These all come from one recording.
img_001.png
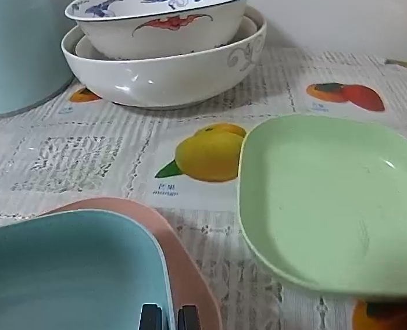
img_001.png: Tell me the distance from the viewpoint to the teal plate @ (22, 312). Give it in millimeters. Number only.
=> 140
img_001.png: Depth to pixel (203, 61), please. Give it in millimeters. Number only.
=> 264
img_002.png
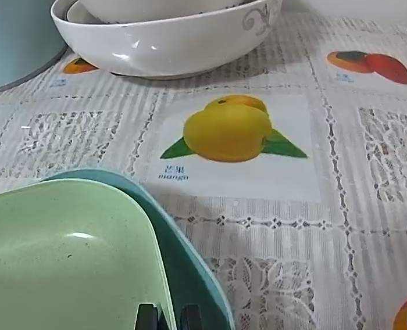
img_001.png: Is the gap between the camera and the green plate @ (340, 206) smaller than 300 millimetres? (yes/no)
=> Yes.
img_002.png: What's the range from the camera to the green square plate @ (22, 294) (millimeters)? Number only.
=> 144
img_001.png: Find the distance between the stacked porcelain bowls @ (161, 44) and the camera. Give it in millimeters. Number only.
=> 274
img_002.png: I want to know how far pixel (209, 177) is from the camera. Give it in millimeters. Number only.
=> 206
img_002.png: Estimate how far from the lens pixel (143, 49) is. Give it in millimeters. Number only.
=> 231
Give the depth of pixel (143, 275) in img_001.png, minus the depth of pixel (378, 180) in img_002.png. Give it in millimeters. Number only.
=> -64
